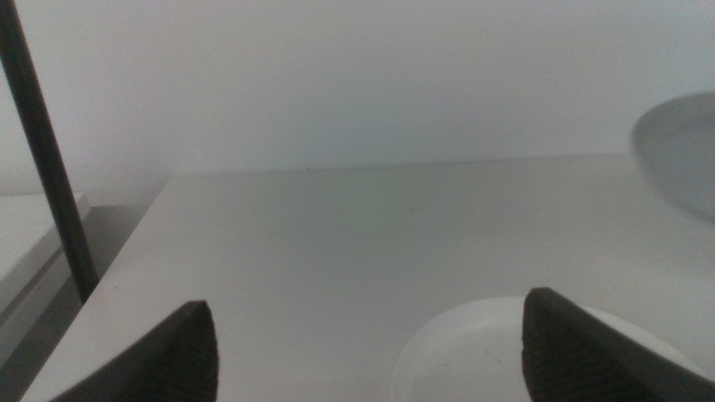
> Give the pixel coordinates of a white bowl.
(491, 357)
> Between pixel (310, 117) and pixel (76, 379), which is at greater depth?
pixel (310, 117)
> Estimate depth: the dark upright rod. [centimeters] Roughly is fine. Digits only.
39
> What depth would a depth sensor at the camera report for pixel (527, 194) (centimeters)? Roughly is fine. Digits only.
57
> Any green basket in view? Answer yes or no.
No
